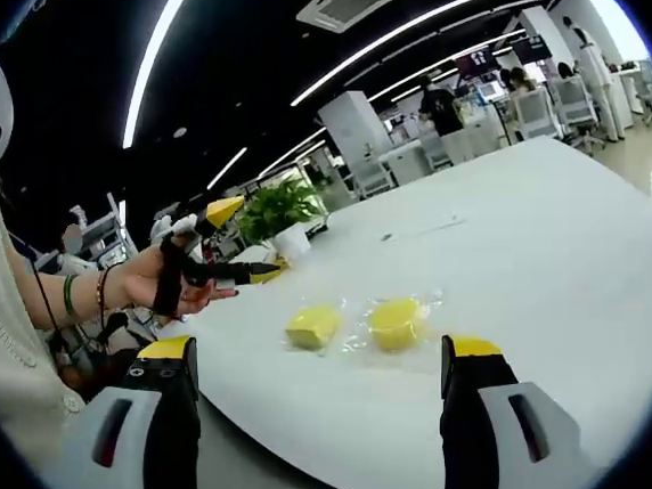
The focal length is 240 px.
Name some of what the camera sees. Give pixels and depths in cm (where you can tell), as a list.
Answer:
- potted plant (283, 210): 93.8 cm
- squarish block (314, 327): 39.8 cm
- white table (545, 261)
- rounder block (397, 320): 30.8 cm

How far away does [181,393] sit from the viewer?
0.06 meters

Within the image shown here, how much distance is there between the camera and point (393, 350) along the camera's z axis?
0.31 metres

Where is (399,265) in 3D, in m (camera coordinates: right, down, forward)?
(0.164, 0.046, 0.518)

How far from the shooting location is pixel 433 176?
102.5cm

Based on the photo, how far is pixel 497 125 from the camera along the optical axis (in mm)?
2400

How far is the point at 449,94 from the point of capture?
2.14 meters

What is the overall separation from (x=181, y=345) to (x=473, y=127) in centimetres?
328.6

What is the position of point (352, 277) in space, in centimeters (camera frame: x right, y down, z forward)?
(6.6, 8.2, 58.9)

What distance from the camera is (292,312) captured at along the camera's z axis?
58.3 cm

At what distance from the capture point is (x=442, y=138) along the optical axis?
8.002 ft

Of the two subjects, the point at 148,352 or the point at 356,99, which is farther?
the point at 356,99

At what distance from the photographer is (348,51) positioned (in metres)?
3.12

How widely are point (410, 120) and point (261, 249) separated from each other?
506.5 cm

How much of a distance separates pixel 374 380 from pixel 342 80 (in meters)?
5.83

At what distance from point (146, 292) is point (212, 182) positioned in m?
5.56

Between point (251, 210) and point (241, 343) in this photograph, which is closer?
point (241, 343)

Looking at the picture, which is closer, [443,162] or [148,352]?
[148,352]
